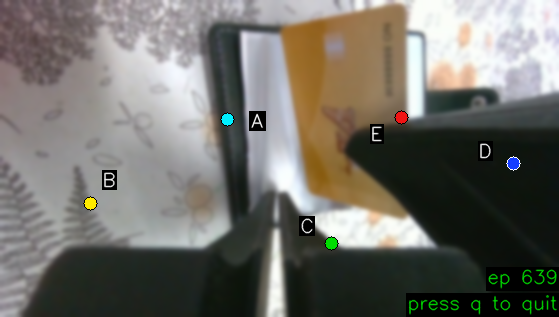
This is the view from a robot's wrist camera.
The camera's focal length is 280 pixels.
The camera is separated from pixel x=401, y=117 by 10.3 cm.
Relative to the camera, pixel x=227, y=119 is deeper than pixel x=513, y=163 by 5.1 cm.
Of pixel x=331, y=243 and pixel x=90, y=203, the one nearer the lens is pixel x=331, y=243.
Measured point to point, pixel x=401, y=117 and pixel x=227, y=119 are 7.3 cm apart.
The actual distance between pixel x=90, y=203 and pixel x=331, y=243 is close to 9.5 cm.
